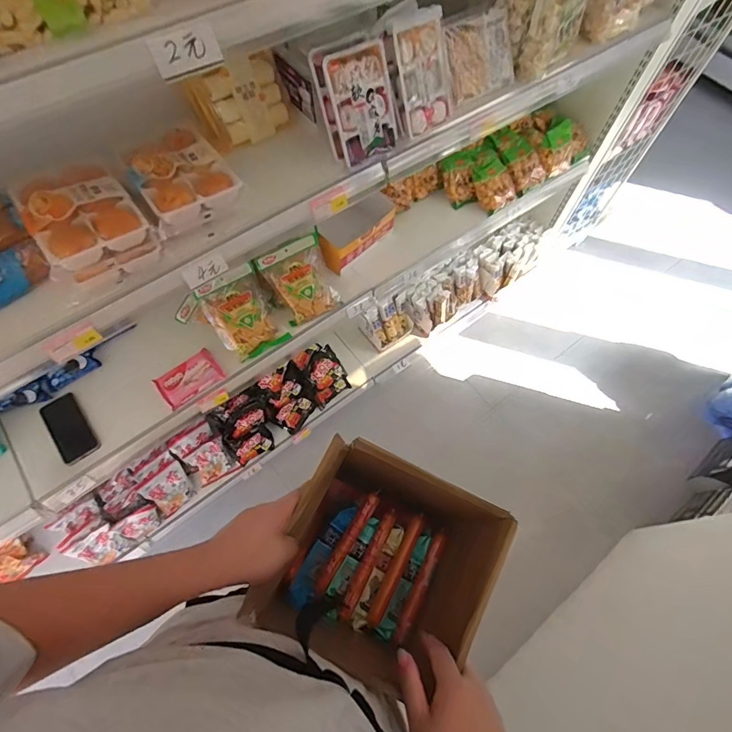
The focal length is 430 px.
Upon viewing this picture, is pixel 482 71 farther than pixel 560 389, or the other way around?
pixel 560 389

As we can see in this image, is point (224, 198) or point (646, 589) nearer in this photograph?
point (224, 198)

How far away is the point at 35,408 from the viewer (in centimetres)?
98.9

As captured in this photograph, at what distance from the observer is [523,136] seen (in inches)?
54.02

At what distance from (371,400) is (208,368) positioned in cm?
90.4

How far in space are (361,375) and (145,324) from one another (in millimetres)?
787

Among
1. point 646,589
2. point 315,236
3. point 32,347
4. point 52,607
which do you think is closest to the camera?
point 52,607

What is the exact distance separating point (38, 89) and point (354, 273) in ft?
2.878

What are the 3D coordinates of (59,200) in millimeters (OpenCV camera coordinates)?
(-447, -241, 626)

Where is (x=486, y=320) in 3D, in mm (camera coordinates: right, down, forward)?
(518, -197, 1852)

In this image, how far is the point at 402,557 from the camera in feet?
2.144

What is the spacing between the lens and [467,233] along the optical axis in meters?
1.336

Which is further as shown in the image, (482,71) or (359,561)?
(482,71)

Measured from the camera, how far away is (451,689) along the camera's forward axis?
43.4cm

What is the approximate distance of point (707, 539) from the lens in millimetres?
1184

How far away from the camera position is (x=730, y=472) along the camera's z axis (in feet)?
4.845

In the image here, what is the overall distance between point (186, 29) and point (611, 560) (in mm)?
1743

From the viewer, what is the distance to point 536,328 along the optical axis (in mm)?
1855

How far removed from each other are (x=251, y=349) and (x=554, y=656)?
134.6 centimetres

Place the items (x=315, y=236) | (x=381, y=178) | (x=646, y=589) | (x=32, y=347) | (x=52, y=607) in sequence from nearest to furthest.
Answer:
1. (x=52, y=607)
2. (x=32, y=347)
3. (x=381, y=178)
4. (x=315, y=236)
5. (x=646, y=589)

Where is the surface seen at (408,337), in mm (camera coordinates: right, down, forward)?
(171, -113, 1715)

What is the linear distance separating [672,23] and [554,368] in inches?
45.90

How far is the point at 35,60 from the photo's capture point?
41.7cm
